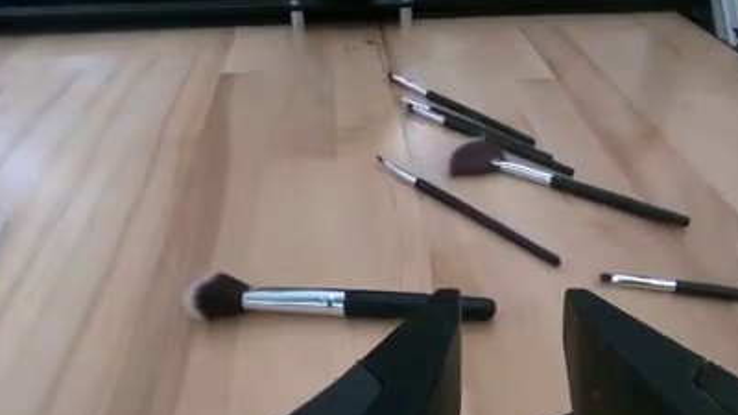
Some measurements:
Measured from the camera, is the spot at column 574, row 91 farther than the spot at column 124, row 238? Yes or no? Yes
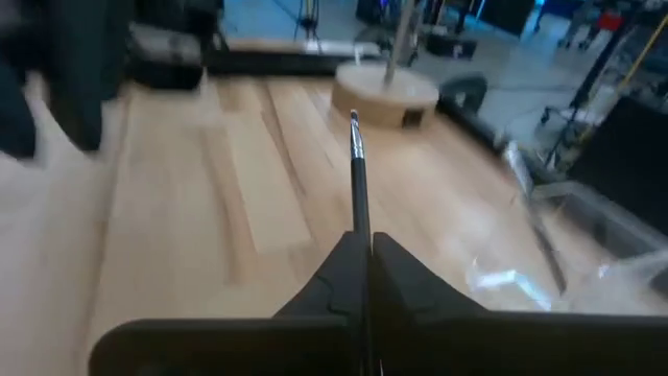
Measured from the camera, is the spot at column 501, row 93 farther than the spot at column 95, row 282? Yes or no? Yes
